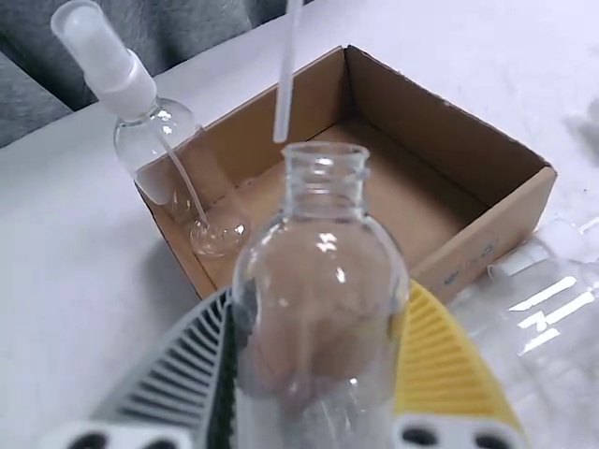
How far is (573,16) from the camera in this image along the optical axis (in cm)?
35.0

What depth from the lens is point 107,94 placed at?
16.5 centimetres

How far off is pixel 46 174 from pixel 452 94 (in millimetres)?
366

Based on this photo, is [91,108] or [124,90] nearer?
[124,90]

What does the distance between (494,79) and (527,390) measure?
236 mm

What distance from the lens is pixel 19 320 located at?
0.290 metres

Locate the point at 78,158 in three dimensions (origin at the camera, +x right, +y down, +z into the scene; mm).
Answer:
(-211, -64, 401)

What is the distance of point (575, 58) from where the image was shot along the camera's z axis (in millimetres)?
317

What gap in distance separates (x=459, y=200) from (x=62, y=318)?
10.46 inches

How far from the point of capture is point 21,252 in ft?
1.101

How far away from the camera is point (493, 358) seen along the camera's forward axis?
19.9 cm

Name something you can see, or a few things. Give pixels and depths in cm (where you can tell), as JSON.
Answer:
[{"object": "open bottle", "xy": [318, 310], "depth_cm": 9.2}, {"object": "capped bottle", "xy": [154, 131], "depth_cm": 18.2}, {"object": "dip tube", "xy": [283, 84]}, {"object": "cardboard box", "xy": [449, 168], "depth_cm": 25.6}]

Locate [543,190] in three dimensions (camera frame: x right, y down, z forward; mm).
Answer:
(109, -16, 192)

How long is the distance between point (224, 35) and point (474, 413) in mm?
399

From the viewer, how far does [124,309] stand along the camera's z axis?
27.2 cm

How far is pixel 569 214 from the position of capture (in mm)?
235

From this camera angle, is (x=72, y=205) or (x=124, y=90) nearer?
(x=124, y=90)
